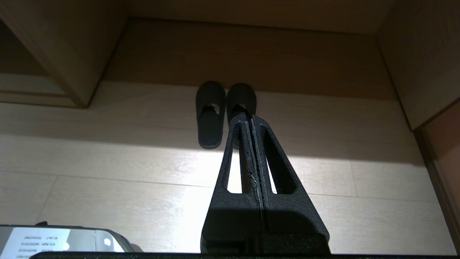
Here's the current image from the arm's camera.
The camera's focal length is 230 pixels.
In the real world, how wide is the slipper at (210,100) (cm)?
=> 9.7
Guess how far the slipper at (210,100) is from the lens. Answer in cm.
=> 81.1
